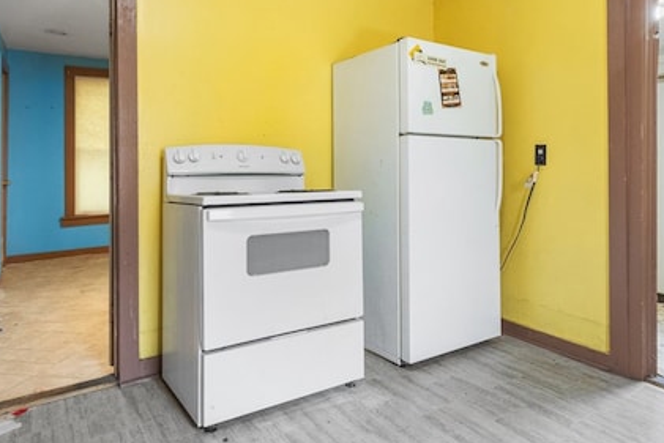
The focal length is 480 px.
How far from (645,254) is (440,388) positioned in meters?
1.16

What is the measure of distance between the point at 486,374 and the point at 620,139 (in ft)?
4.31

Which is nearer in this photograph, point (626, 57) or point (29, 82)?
point (626, 57)

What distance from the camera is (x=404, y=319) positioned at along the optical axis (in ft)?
8.04

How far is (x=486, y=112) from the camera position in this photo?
2595 mm

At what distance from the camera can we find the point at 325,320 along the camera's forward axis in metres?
2.16

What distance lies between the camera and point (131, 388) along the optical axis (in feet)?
7.85

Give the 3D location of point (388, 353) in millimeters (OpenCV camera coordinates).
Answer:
(306, 691, 2569)

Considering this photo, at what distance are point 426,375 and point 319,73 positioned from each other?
1.79 metres

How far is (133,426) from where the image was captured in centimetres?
205

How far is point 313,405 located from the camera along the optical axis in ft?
7.06

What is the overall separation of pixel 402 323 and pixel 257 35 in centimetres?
173

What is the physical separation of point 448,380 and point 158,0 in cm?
230

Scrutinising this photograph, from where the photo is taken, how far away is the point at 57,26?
15.8 feet

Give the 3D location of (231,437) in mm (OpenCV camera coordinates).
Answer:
(-373, 813, 1934)

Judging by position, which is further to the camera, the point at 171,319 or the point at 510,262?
the point at 510,262

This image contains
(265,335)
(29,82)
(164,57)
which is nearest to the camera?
(265,335)

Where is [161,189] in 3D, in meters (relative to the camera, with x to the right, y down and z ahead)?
(-0.82, -0.16, 2.45)

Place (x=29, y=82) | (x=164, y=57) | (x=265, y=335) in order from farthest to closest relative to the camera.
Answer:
(x=29, y=82), (x=164, y=57), (x=265, y=335)

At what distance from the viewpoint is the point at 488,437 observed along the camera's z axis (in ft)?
5.97

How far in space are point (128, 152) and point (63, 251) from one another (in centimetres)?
460

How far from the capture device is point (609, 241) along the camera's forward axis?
2277 mm

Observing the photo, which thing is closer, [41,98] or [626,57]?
[626,57]
